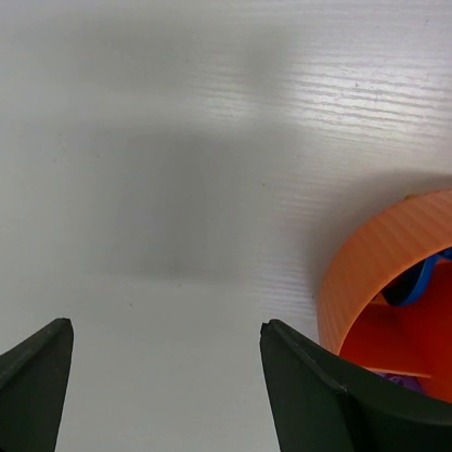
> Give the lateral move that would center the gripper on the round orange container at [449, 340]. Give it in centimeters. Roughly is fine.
Maybe 13 centimeters right.
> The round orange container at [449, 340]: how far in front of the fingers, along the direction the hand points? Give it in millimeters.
Looks like 15 millimeters.
